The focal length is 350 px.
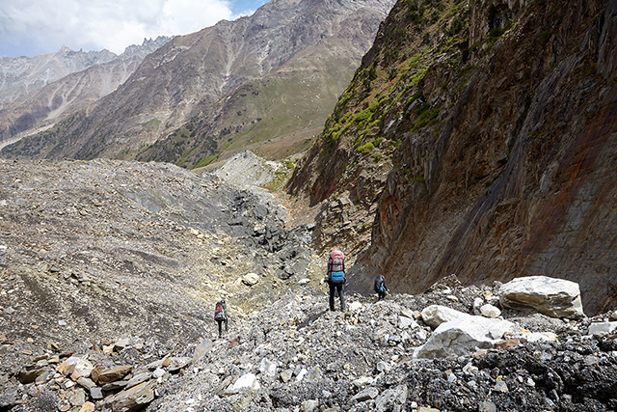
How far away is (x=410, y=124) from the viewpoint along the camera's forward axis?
2594 centimetres

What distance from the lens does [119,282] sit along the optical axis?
1723cm

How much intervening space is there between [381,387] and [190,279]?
727 inches

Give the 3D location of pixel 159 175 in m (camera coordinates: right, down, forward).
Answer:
(-16.54, -3.43, 38.53)

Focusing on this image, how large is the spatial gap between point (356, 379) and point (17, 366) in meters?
10.3

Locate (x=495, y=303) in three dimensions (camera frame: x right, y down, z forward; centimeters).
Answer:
(386, 202, 718)

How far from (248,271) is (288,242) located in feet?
19.2

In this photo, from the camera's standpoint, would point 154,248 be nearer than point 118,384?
No

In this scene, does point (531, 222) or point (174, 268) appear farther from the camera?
point (174, 268)

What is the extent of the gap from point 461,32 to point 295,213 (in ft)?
73.4

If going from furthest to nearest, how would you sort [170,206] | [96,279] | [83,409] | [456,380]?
[170,206]
[96,279]
[83,409]
[456,380]

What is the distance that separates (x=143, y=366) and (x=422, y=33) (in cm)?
4247

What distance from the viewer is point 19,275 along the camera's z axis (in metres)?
13.8

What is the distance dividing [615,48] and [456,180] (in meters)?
7.53

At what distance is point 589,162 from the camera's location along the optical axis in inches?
317

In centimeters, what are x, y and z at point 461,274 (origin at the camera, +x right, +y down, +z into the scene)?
(495, 222, 1125)

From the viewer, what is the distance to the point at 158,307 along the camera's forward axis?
16062 mm

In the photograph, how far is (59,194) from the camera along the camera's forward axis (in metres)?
26.7

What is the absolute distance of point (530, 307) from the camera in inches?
254

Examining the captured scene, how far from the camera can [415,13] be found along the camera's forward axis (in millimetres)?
42469

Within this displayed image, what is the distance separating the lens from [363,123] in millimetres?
34562

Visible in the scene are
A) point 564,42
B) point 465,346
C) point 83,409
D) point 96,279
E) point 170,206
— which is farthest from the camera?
point 170,206

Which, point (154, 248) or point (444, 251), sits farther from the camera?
point (154, 248)
